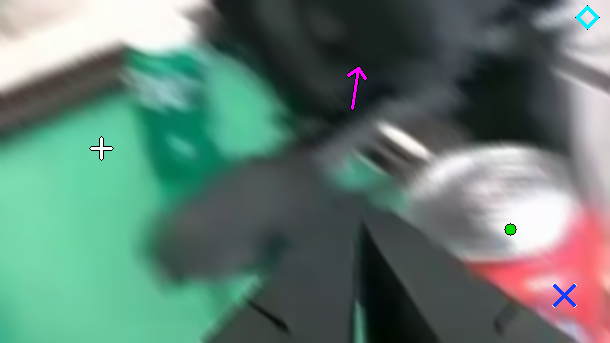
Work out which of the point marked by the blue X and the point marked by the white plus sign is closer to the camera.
point marked by the blue X
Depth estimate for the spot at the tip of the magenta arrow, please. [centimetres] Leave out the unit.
21.8
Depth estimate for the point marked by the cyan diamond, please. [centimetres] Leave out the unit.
236.6
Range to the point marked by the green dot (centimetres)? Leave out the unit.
21.8
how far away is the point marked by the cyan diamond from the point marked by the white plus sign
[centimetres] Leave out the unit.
204.5
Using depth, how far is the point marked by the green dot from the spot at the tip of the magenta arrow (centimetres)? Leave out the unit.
6.3
